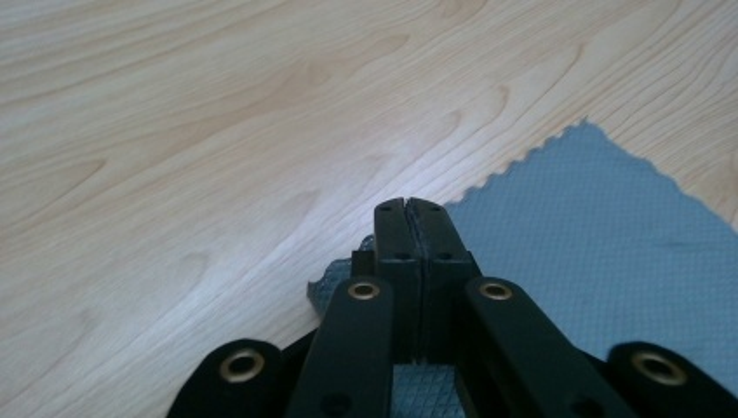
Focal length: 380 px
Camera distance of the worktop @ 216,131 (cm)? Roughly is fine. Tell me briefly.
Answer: Close to 17 cm.
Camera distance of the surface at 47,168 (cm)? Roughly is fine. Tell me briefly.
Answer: Close to 16 cm.
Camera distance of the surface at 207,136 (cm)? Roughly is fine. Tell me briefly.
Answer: Close to 17 cm.
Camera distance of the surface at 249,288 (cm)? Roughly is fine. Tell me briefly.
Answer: Close to 14 cm.
